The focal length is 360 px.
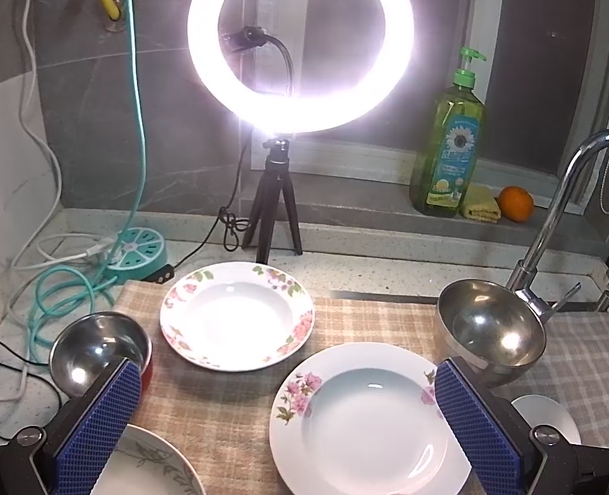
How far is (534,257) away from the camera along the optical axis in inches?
17.54

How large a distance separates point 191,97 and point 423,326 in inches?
18.11

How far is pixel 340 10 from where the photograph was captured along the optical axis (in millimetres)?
512

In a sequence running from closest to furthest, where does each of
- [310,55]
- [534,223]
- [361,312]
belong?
[361,312], [310,55], [534,223]

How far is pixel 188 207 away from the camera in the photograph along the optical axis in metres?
0.583

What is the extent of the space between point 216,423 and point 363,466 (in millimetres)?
148

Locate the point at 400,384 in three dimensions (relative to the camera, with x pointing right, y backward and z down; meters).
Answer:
(0.104, -0.356, 0.145)

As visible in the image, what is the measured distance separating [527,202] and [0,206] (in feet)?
2.959

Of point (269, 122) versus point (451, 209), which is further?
point (451, 209)

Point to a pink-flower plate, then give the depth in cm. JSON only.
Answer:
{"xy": [368, 438], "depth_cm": 31.6}

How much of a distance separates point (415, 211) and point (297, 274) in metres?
0.230

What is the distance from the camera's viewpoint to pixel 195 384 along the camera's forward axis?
0.348 m

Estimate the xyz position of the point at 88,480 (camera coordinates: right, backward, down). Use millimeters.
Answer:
(-55, -66, 60)

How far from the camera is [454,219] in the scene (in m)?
0.591

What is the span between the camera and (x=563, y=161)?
2.268ft

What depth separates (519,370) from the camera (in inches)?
12.41

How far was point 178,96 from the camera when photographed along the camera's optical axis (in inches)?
18.76
